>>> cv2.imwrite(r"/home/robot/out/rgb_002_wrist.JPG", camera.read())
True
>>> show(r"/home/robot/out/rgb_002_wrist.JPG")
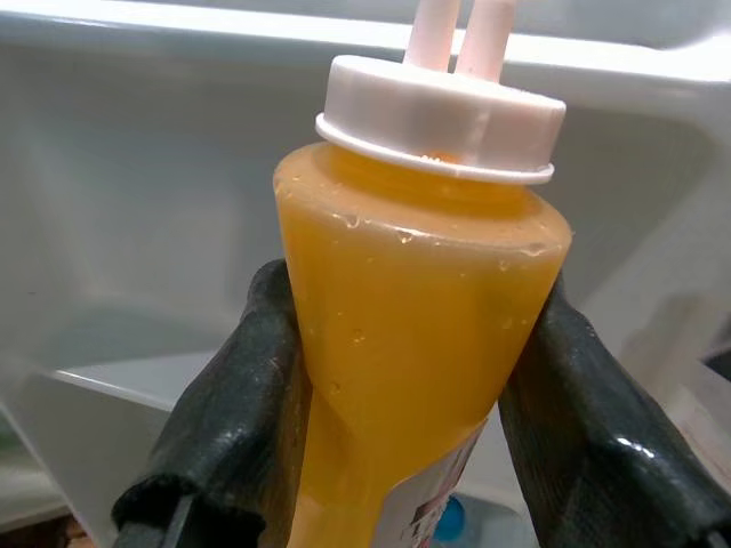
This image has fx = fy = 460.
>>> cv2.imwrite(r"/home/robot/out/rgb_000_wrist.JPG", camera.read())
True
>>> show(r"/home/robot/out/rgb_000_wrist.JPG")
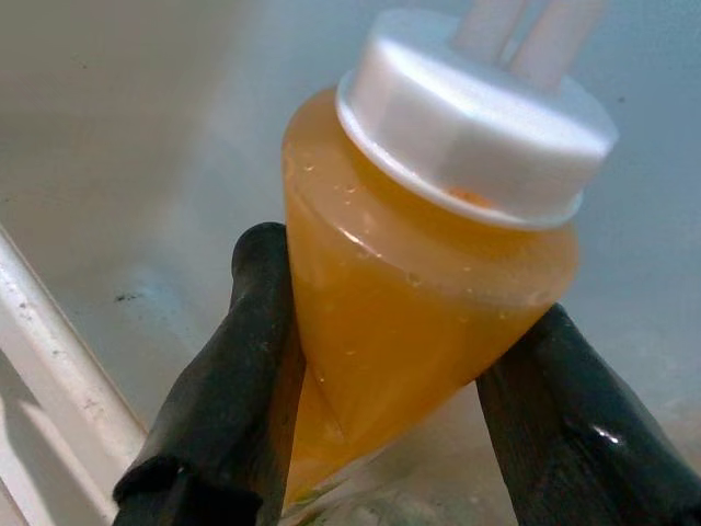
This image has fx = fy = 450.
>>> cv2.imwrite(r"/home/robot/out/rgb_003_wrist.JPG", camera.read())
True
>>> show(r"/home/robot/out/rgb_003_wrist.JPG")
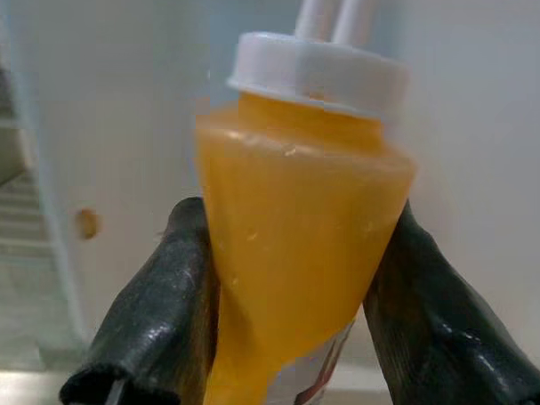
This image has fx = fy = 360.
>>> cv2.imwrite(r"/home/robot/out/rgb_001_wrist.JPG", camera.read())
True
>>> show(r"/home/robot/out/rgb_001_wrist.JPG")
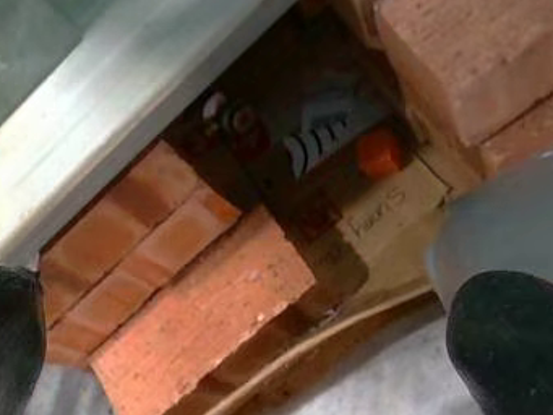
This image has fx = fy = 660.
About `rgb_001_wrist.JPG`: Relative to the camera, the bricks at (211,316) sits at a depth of 0.52 metres.
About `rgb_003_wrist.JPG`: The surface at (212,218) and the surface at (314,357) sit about 0.04 metres from each other.
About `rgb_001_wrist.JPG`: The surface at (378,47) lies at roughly 0.47 metres from the camera.
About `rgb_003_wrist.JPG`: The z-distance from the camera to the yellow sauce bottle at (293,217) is 0.06 metres.
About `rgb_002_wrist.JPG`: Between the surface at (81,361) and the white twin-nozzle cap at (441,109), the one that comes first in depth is the white twin-nozzle cap at (441,109).
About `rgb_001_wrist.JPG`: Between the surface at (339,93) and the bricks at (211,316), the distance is 0.25 metres.
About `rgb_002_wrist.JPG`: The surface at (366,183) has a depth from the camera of 0.06 metres.
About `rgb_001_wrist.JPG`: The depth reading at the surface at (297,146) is 0.62 metres.
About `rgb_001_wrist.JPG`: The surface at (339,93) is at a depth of 0.63 metres.
